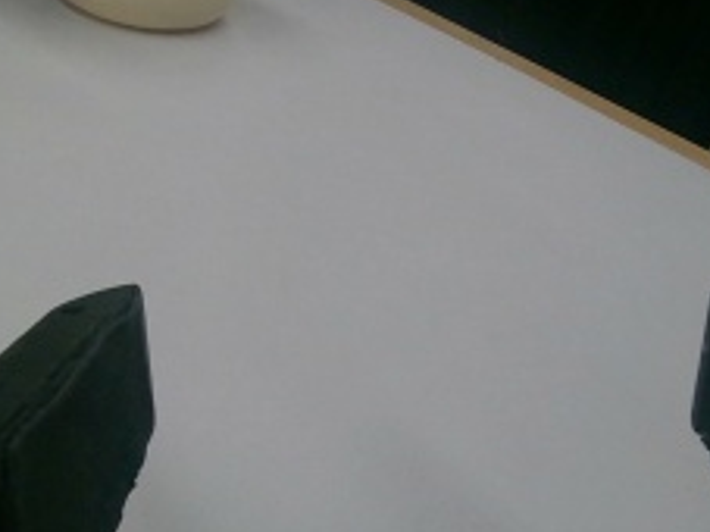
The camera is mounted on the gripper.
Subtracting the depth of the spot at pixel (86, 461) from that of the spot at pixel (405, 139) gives 11.0 inches.
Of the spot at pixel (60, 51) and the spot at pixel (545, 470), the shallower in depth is the spot at pixel (545, 470).
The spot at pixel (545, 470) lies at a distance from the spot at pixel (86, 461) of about 6.1 inches.
